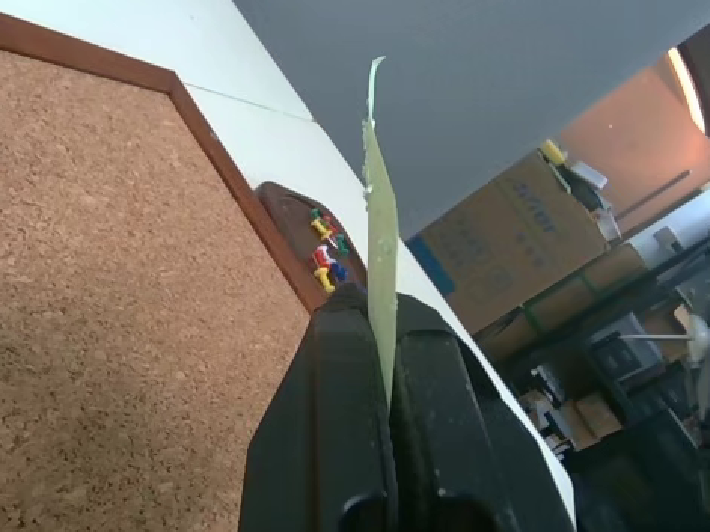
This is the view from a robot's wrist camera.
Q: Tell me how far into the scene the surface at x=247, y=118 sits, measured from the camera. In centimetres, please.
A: 38.0 centimetres
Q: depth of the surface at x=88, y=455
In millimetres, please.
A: 131 millimetres
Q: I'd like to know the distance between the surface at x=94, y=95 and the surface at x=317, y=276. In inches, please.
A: 5.4 inches
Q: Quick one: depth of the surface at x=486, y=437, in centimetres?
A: 6.2 centimetres
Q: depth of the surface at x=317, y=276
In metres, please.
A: 0.306 metres
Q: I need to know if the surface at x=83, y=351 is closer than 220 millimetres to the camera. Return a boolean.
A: True
